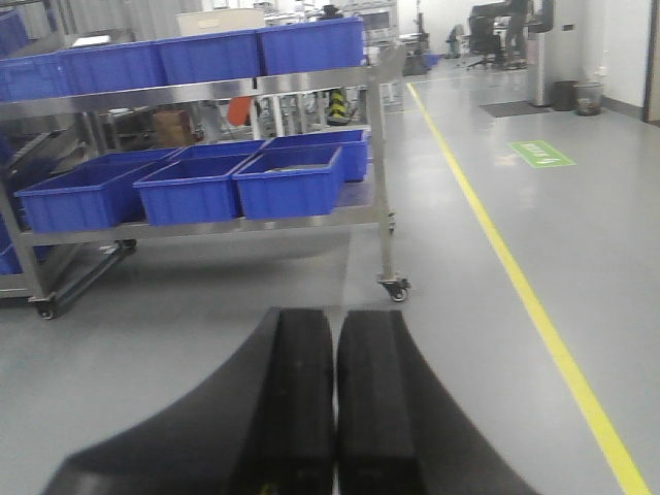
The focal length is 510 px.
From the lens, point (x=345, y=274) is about 2228 millimeters away.
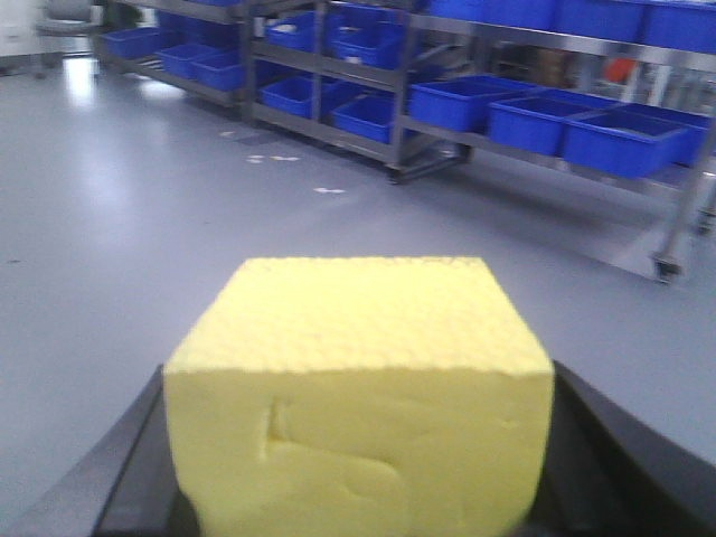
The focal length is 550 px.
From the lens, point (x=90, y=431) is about 1395 millimeters away.
